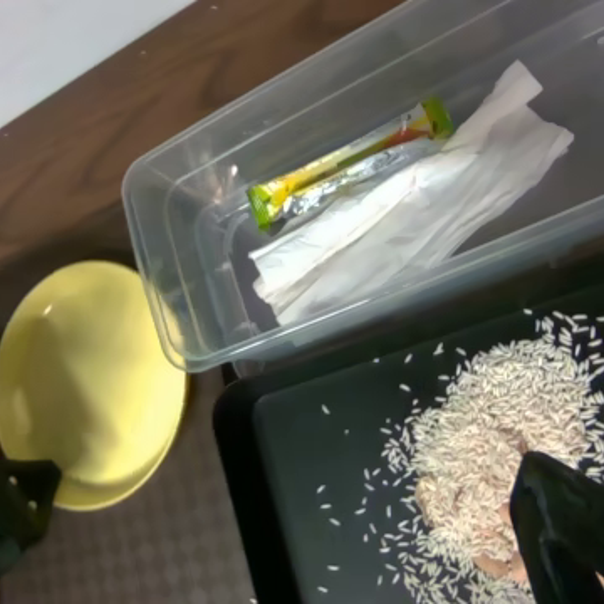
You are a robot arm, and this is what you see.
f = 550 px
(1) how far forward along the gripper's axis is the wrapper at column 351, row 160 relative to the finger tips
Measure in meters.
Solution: ~0.276 meters
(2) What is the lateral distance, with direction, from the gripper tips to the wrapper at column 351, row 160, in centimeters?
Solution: 7.0 centimeters to the right
